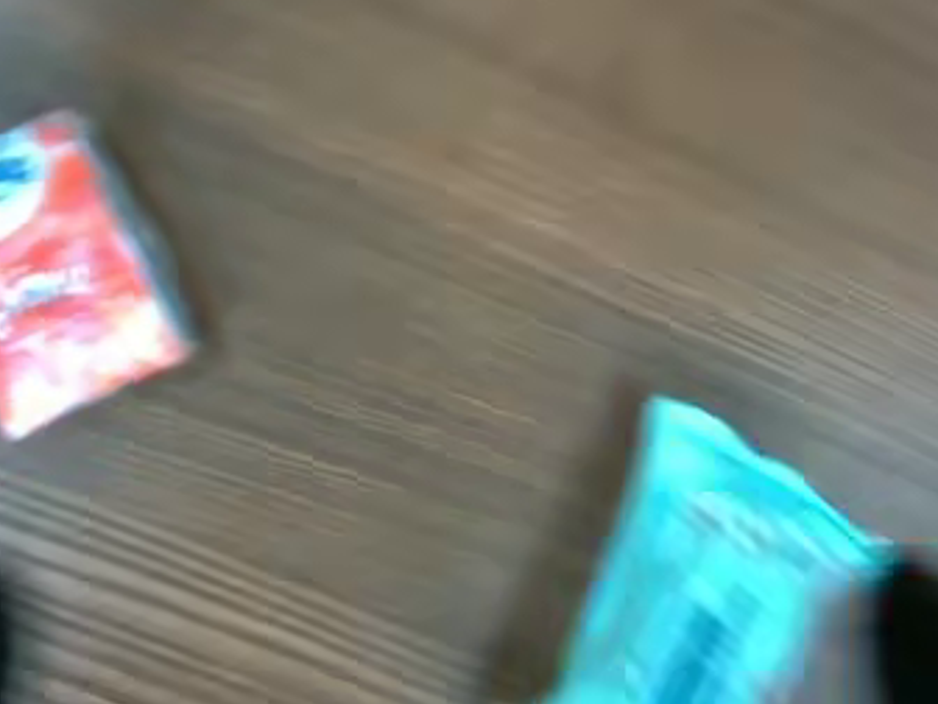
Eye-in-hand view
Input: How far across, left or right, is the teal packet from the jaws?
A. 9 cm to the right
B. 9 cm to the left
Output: A. 9 cm to the right
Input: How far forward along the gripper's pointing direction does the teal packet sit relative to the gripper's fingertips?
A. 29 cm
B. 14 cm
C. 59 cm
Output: B. 14 cm
